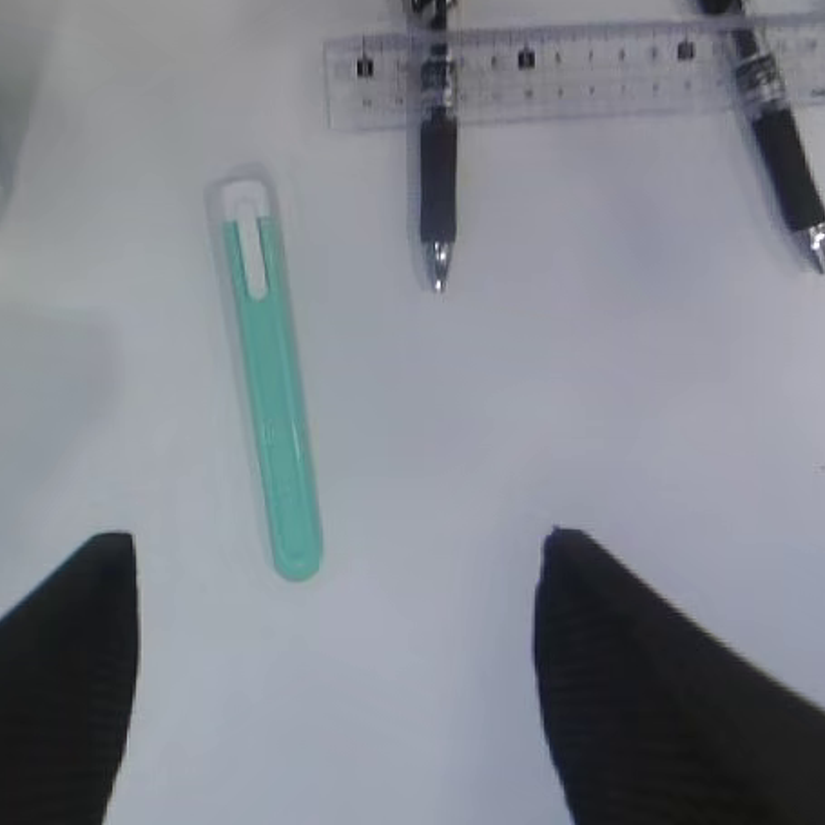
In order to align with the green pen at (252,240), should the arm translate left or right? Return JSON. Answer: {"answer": "left"}
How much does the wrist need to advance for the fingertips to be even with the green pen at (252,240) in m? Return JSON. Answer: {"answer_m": 0.173}
